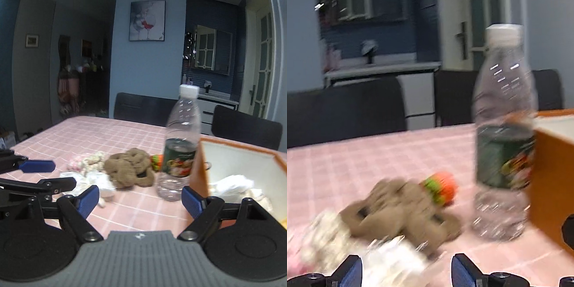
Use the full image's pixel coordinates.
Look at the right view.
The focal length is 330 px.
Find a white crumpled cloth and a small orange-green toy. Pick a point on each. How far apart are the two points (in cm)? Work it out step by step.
White crumpled cloth: pixel (392, 286), depth ~ 22.1 cm
Small orange-green toy: pixel (440, 187), depth ~ 39.0 cm
Difference in the image plane ~ 8.4 cm
Depth difference = 39.0 - 22.1 = 16.9 cm
Total distance = sqrt(difference in the image plane**2 + depth difference**2) = sqrt(8.4**2 + 16.9**2) = 18.9 cm
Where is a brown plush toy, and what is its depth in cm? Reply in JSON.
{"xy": [401, 216], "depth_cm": 29.8}
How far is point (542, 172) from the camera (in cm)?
31.4
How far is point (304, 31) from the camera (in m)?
1.711
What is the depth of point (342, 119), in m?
0.754
